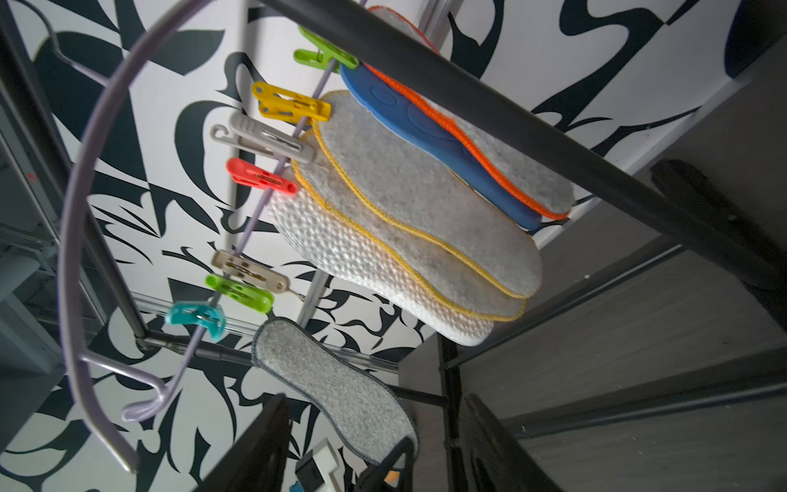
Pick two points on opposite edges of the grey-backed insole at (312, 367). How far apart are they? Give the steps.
Real size ≈ 22.2 cm
Opposite edges: (263, 324), (397, 443)
Size in the image = √((397 - 263)² + (443 - 324)²) = 179 px
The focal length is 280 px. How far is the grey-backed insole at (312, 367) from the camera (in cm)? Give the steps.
Depth = focal length × real size / size in the image = 280 × 22.2 / 179 = 34.7 cm
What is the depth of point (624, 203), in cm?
20.7
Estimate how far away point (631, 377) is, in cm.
37.4
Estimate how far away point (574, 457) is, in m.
0.408
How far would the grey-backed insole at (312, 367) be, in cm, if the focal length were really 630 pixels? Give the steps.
Depth = focal length × real size / size in the image = 630 × 22.2 / 179 = 78.1 cm
